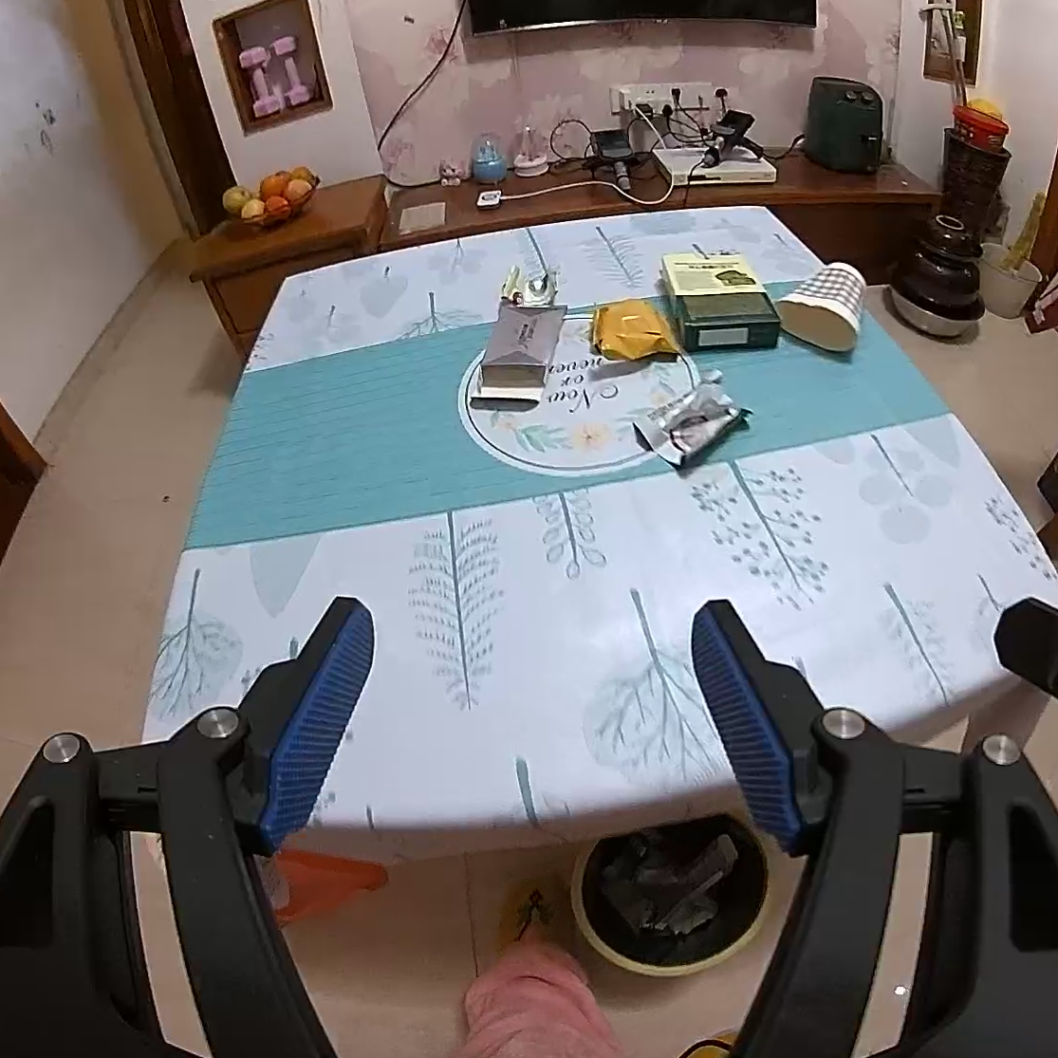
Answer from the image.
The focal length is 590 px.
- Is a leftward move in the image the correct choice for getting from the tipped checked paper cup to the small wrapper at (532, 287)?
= yes
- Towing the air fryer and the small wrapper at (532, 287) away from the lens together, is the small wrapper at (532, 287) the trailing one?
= yes
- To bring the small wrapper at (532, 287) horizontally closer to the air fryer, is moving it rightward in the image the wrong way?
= no
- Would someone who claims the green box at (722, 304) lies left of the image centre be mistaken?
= yes
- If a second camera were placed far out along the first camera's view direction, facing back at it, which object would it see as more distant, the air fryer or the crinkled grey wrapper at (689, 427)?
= the crinkled grey wrapper
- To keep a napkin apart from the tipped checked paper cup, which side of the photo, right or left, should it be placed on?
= left
